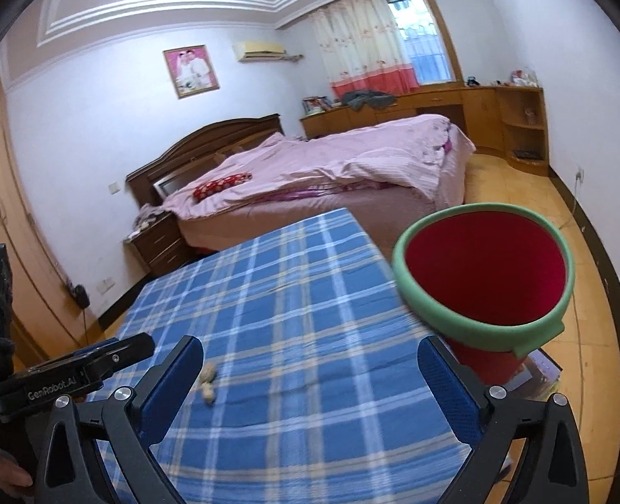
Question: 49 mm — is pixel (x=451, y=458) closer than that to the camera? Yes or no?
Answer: no

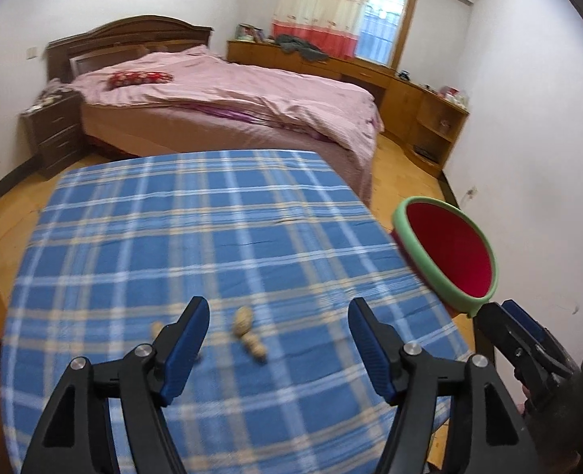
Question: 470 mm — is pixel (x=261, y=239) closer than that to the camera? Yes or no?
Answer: yes

